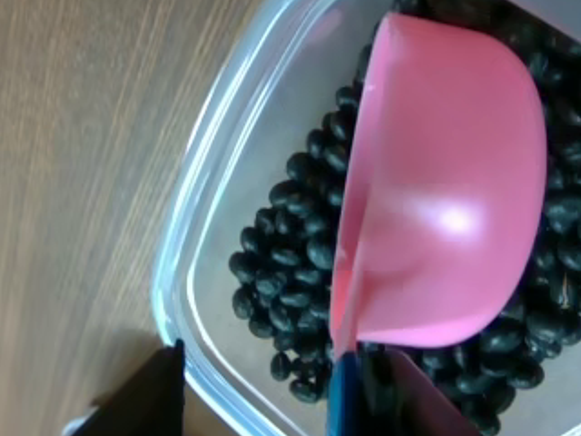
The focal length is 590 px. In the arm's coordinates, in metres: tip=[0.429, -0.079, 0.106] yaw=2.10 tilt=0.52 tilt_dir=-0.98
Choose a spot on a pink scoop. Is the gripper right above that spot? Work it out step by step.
Pink scoop: pixel (445, 171)
Where the gripper would land: (369, 260)
Offset right in the image: about 0.010 m
Offset up in the image: about 0.017 m
Image right, in the arm's axes = (cos(yaw), sin(yaw)) = (cos(2.10), sin(2.10)) = (-0.505, 0.863)
Image up, in the arm's axes = (-sin(yaw), cos(yaw)) = (-0.863, -0.505)
Move = offset right * image right + offset up * image up = 0.010 * (-0.505, 0.863) + 0.017 * (-0.863, -0.505) = (-0.020, 0.000) m
New position = tip + move = (0.429, -0.079) + (-0.020, 0.000) = (0.409, -0.079) m
Length of the move = sqrt((-0.020)^2 + 0.000^2) = 0.02000 m
Lined up (within 0.02 m)? 0.02000 >= 0.02, so no
